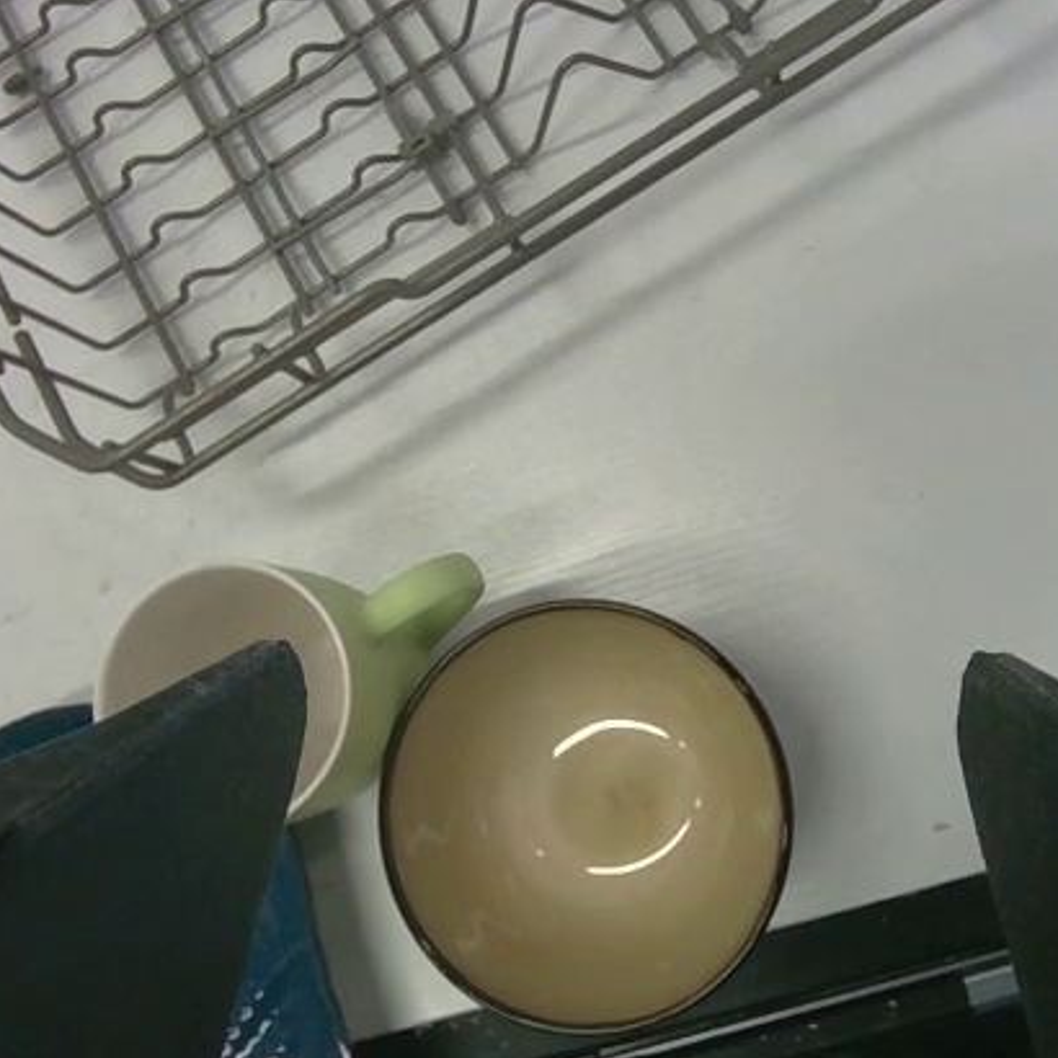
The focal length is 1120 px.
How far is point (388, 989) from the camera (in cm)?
40.9
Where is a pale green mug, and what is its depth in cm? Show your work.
Pixel: (362, 638)
Opposite edges: (174, 577), (403, 701)
Size in pixels = √((403 - 174)² + (701 - 577)²) = 260 px
Actual size ≈ 7.8 cm
Distance = focal length · actual size / size in pixels = 1120 · 7.8 / 260 = 33.6 cm
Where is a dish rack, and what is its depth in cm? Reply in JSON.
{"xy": [241, 127], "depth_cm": 45.0}
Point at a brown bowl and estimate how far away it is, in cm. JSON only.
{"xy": [584, 772], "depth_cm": 39.6}
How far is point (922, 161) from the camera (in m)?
0.415
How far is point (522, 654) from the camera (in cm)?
36.3
